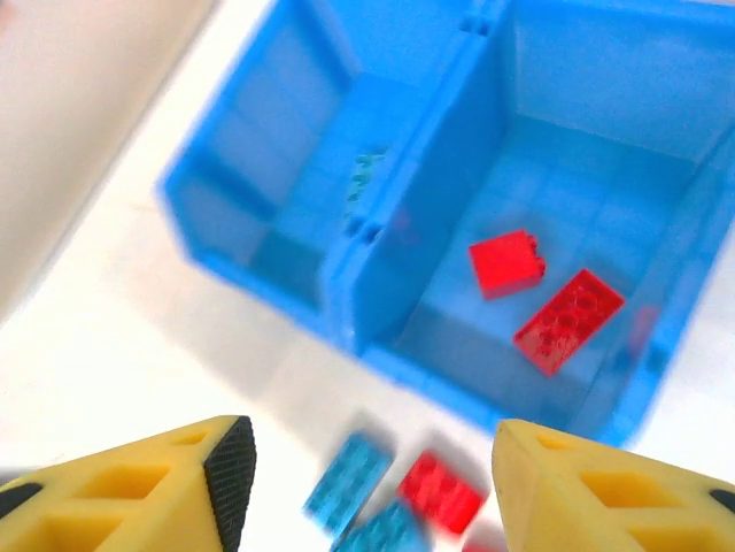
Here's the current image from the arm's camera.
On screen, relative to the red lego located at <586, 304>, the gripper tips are lower.
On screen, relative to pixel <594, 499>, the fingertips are higher.
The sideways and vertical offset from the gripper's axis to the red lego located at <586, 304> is 135 mm right and 69 mm down.
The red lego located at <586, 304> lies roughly 231 mm from the fingertips.
